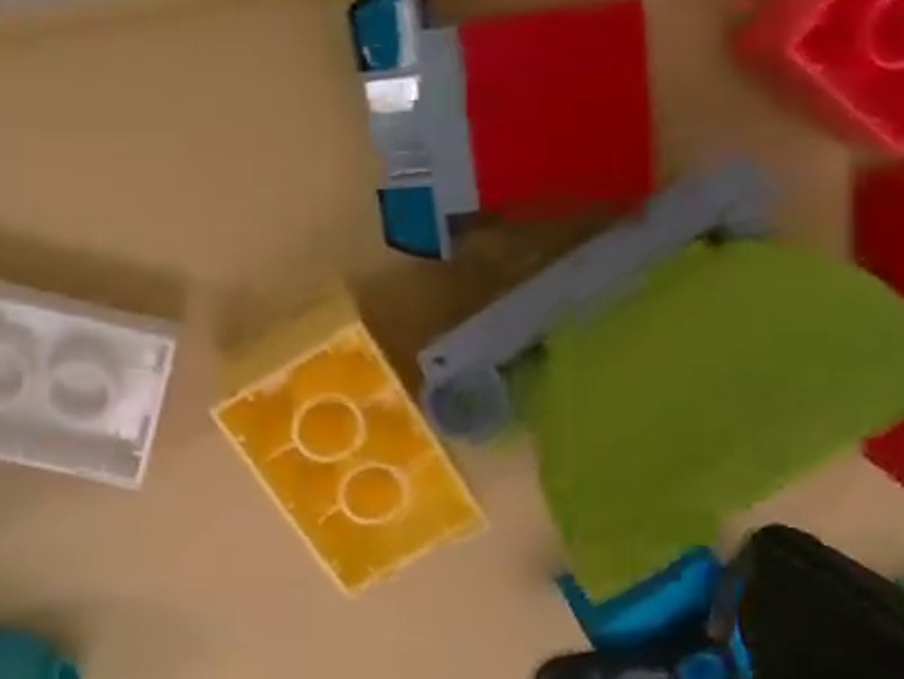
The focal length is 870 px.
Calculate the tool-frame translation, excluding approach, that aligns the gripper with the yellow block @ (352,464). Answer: right: 0.001 metres, down: 0.034 metres
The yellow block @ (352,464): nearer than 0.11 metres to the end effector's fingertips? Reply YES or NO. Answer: YES
